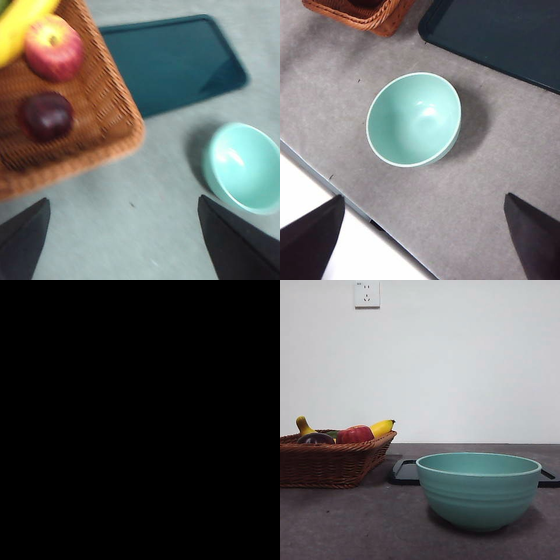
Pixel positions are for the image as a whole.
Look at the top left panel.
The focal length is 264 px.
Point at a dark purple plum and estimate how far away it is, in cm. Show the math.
Pixel: (47, 115)
Edge pixels: (23, 122), (72, 111)
Size in the image = sqrt((72 - 23)^2 + (122 - 111)^2) = 50 px
Physical size ≈ 5.3 cm
Distance from the camera = focal length * physical size / size in the image = 264 * 5.3 / 50 = 28.0 cm
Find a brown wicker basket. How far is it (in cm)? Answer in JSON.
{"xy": [114, 110], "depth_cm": 33.8}
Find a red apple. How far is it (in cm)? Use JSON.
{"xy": [53, 48], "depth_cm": 30.4}
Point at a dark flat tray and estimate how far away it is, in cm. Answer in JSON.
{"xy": [173, 61], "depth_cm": 45.0}
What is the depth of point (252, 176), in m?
0.41
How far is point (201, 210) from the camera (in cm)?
11.7
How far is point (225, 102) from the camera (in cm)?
45.8
